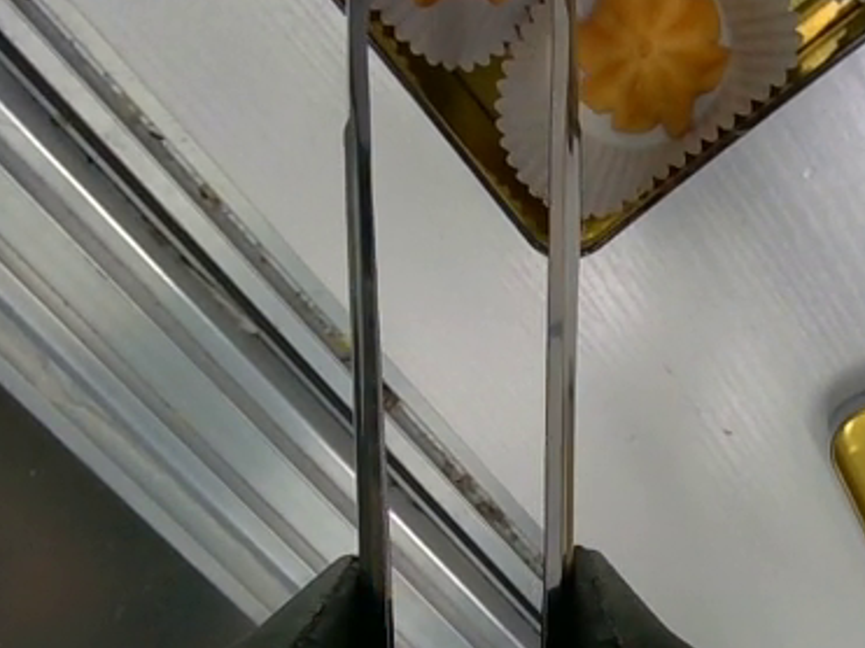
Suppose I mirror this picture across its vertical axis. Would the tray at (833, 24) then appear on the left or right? left
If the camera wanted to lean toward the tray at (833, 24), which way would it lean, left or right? right
